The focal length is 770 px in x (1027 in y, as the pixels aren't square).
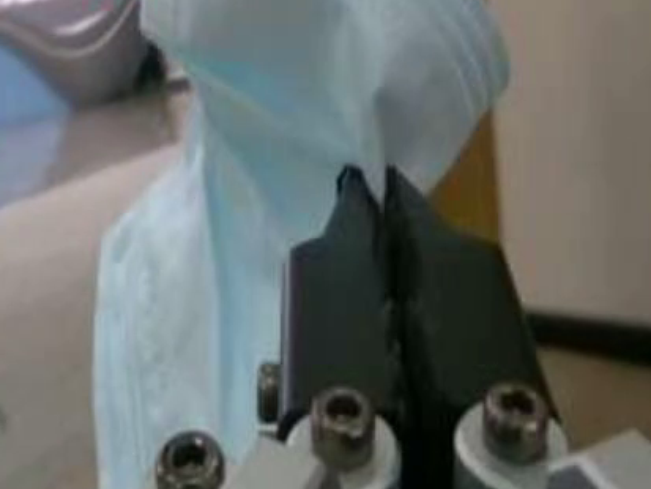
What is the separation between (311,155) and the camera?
0.16 m

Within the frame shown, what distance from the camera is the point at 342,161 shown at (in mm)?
158

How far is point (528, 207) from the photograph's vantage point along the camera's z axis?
4.005ft

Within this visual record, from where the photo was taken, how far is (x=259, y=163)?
172 millimetres

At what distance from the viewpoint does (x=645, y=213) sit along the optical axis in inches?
43.36

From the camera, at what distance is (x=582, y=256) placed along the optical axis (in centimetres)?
117.9

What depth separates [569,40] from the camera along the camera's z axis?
1.12 m
